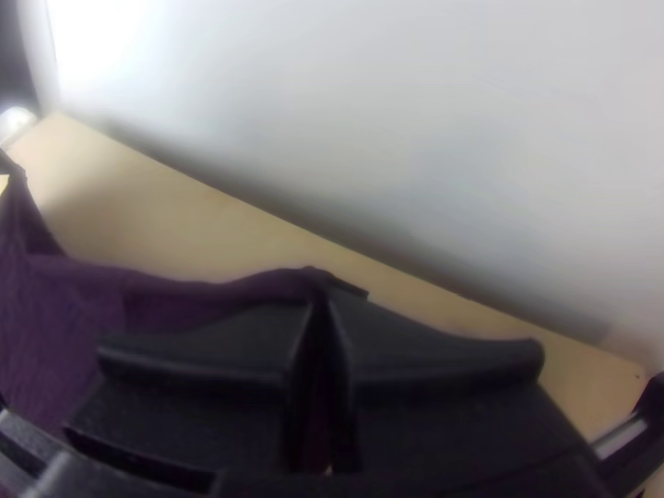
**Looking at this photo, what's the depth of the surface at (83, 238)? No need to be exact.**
Around 29 cm

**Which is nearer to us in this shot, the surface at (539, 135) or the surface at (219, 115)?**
The surface at (539, 135)

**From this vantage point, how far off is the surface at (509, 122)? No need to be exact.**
Around 25 cm

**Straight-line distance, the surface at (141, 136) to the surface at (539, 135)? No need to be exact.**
Around 70 cm

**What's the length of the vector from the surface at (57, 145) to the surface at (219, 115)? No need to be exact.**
Around 35 cm

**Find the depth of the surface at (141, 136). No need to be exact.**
Around 56 cm

